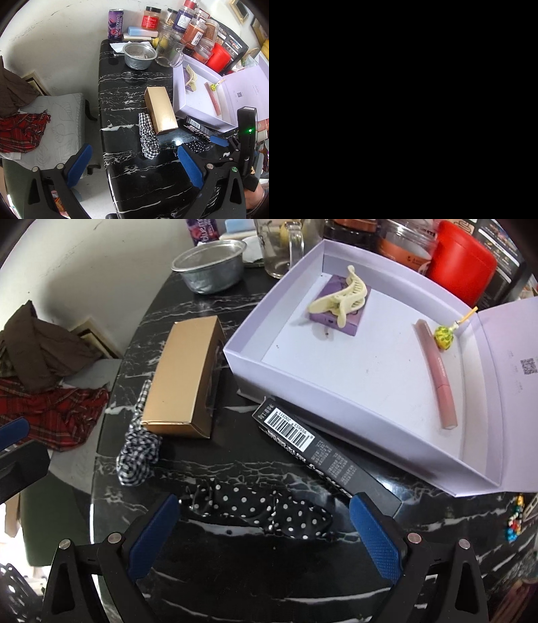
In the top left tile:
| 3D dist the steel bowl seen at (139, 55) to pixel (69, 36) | 34 cm |
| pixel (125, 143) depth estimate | 20 cm |
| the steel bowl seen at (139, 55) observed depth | 30 cm |
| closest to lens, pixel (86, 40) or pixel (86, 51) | pixel (86, 40) |
